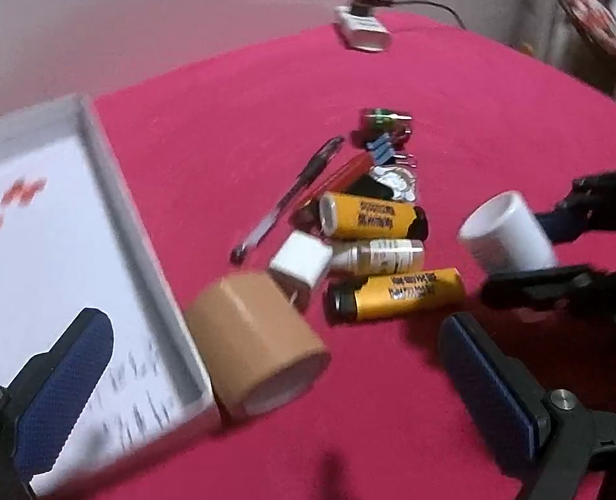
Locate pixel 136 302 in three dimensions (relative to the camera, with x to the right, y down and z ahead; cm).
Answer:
(-9.4, 3.1, 20.3)

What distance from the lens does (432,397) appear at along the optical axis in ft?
0.595

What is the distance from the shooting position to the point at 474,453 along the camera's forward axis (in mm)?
161

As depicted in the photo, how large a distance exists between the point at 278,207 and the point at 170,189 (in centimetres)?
8.0

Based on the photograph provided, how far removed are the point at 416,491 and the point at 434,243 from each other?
0.154m

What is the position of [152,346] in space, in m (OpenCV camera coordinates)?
(-0.078, 0.051, 0.186)

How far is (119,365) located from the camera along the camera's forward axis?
0.578 ft

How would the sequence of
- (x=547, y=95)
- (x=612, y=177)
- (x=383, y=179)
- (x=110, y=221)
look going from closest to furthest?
(x=612, y=177)
(x=110, y=221)
(x=383, y=179)
(x=547, y=95)

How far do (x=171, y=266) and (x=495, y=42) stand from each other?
0.659m

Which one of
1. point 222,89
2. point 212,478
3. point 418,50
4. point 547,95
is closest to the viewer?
point 212,478

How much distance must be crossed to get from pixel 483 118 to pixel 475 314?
250 millimetres

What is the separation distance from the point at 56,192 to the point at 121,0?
21.7cm

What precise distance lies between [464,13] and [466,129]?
31.07 inches

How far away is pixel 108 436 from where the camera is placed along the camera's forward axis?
0.495ft

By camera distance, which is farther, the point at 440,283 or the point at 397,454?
the point at 440,283

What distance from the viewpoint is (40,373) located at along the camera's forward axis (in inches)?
2.79

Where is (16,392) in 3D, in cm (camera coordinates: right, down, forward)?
(-6.0, 3.2, 6.3)

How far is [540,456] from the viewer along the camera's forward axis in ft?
0.198

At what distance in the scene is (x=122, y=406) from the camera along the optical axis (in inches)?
6.40

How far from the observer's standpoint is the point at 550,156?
336 millimetres

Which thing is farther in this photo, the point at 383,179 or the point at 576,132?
the point at 576,132

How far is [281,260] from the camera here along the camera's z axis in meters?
0.202

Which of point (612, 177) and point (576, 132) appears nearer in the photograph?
point (612, 177)
